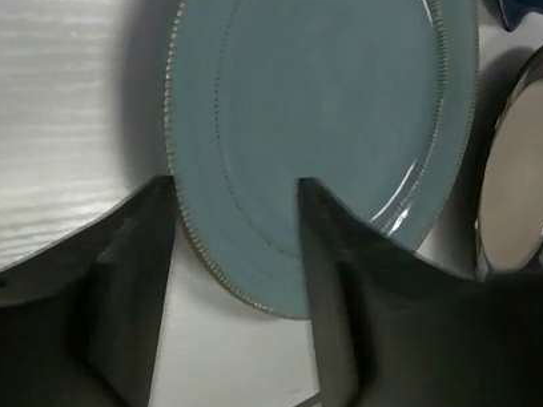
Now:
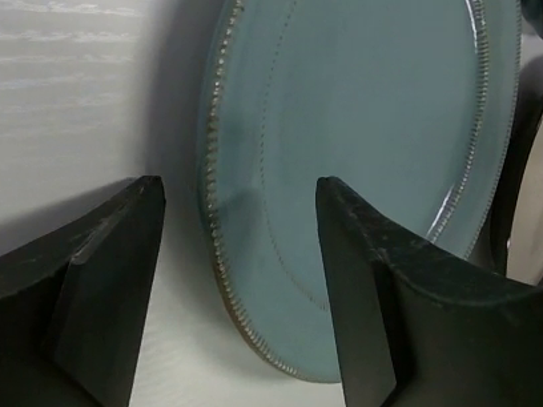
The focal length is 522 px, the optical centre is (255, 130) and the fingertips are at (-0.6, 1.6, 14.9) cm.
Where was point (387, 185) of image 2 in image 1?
[346, 154]
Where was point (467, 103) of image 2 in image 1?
[428, 88]
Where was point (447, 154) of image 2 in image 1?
[409, 132]
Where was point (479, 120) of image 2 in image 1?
[441, 103]
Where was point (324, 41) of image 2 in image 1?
[274, 29]
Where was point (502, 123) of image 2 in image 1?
[464, 106]
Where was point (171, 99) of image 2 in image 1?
[139, 71]
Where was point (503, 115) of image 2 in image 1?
[465, 99]
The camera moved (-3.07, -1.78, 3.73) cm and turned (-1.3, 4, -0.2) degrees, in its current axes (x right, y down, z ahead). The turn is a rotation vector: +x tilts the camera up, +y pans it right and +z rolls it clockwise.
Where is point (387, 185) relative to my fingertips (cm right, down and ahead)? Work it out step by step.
Match in image 1: (346, 154)
Lens distortion: small
Without the rotation = (346, 154) rotated by (1.3, -4, 0.2) degrees = (309, 142)
Parallax in x = 309 - 387 = -78 px
Pixels from centre = 309 - 255 = 54 px
Depth = (focal length * move right - pixels from centre * move ahead) / parallax = (522 * (-3.07) - 54 * 3.73) / (-78) = (-1602.54 - 201.42) / (-78) = -1803.96 / (-78) = 23.1 cm
Right of the camera = (x - centre x) * depth / focal length = (387 - 255) * 23.1 / 522 = 5.8 cm
Down from the camera = (y - centre y) * depth / focal length = (185 - 130) * 23.1 / 522 = 2.4 cm
Offset = (right, down, depth) - fingertips = (5.8, 2.4, 23.1) - (-0.6, 1.6, 14.9) = (6.4, 0.8, 8.2) cm
Between the fingers? no
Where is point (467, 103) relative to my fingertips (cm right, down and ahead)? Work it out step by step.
Match in image 1: (428, 88)
Lens distortion: small
Without the rotation = (428, 88) rotated by (1.3, -4, 0.2) degrees = (389, 78)
Parallax in x = 389 - 467 = -78 px
Pixels from centre = 389 - 255 = 134 px
Depth = (focal length * move right - pixels from centre * move ahead) / parallax = (522 * (-3.07) - 134 * 3.73) / (-78) = (-1602.54 - 499.82) / (-78) = -2102.36 / (-78) = 27.0 cm
Right of the camera = (x - centre x) * depth / focal length = (467 - 255) * 27.0 / 522 = 11.0 cm
Down from the camera = (y - centre y) * depth / focal length = (103 - 130) * 27.0 / 522 = -1.4 cm
Offset = (right, down, depth) - fingertips = (11.0, -1.4, 27.0) - (-0.6, 1.6, 14.9) = (11.6, -3.0, 12.1) cm
Between the fingers? no
